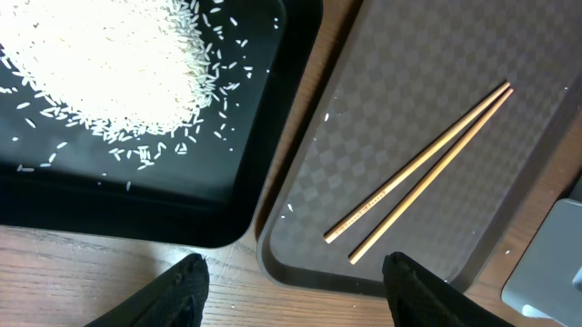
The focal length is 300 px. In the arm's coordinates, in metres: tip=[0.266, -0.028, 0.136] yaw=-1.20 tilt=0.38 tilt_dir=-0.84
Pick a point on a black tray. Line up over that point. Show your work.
Black tray: at (188, 208)
Going straight down, the gripper lands at: (225, 149)
Gap right in the picture ~ -0.032 m
Gap up in the picture ~ -0.046 m
Picture right, in the arm's axes = (cos(yaw), sin(yaw)) = (cos(-1.20), sin(-1.20)) = (0.362, -0.932)
Picture up, in the arm's axes = (-sin(yaw), cos(yaw)) = (0.932, 0.362)
Move = gap right * picture right + gap up * picture up = -0.032 * (0.362, -0.932) + (-0.046) * (0.932, 0.362) = (-0.054, 0.013) m
Goal = tip + move = (0.266, -0.028) + (-0.054, 0.013) = (0.212, -0.015) m
Distance to move = sqrt((-0.054)**2 + 0.013**2) = 0.056 m
Lined up already (within 0.02 m)? 0.056 >= 0.02, so no
